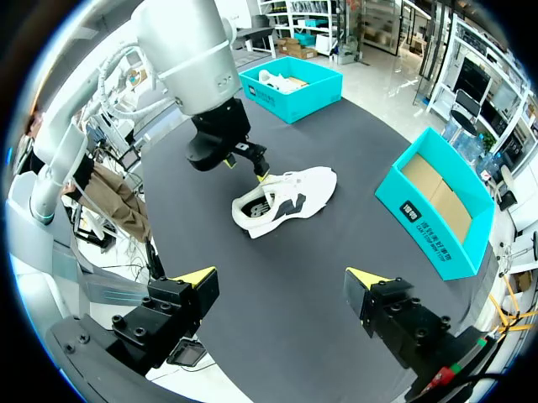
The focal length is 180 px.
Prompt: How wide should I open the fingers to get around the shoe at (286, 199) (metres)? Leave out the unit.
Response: 0.115

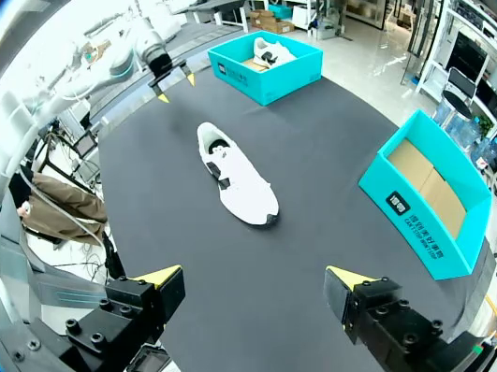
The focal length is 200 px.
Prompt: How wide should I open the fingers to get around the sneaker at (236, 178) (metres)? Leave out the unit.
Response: 0.096

